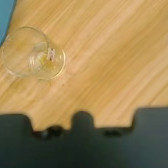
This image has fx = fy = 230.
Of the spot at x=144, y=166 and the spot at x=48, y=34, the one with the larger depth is the spot at x=48, y=34.
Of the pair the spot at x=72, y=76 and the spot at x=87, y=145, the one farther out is the spot at x=72, y=76.
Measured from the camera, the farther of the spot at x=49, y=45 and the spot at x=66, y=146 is the spot at x=49, y=45.
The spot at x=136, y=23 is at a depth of 36.3 cm.
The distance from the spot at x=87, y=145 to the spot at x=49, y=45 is 34.0 cm.
